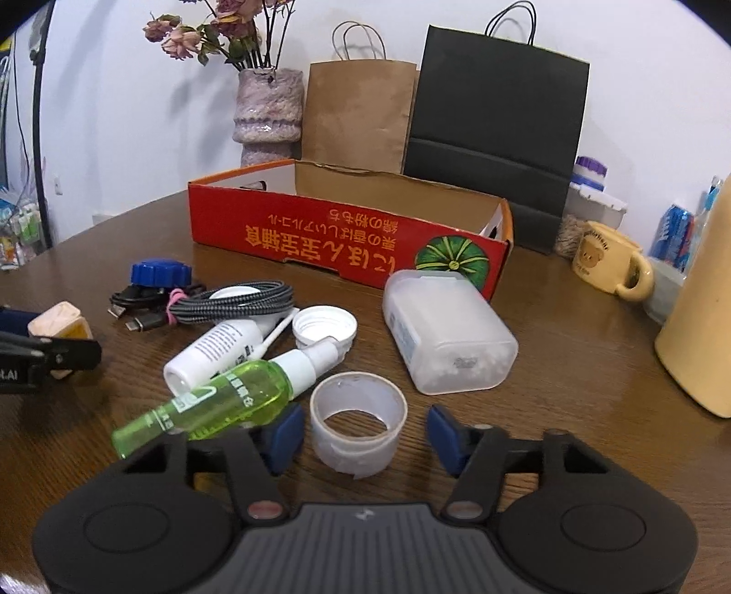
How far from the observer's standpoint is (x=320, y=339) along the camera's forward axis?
0.668 feet

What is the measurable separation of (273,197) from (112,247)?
0.807ft

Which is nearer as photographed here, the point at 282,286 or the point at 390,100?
the point at 282,286

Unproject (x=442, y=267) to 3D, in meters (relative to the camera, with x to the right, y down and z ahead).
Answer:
(0.060, -0.050, 0.266)

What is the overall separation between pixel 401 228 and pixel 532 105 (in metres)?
0.35

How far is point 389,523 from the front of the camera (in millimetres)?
52

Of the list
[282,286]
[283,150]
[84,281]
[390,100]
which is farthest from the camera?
[283,150]

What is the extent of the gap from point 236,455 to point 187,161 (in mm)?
921

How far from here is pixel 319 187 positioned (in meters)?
0.50

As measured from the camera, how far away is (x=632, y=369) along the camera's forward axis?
246 millimetres

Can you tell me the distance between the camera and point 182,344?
8.13 inches

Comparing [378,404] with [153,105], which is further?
[153,105]

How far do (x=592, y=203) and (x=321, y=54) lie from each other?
0.57m

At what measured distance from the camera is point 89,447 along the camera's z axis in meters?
0.13

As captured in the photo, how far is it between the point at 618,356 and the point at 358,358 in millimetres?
249

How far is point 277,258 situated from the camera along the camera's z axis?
320 mm

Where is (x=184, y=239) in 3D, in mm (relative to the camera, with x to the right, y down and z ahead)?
(-223, -110, 360)

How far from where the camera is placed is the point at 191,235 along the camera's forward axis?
37.2cm

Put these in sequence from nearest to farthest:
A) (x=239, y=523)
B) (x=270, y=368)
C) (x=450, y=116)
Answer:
(x=239, y=523), (x=270, y=368), (x=450, y=116)

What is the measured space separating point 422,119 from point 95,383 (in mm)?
517

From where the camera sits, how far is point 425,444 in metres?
0.17

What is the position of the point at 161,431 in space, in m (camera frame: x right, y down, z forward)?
(-0.086, 0.042, 0.118)

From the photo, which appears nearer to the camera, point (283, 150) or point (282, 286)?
point (282, 286)
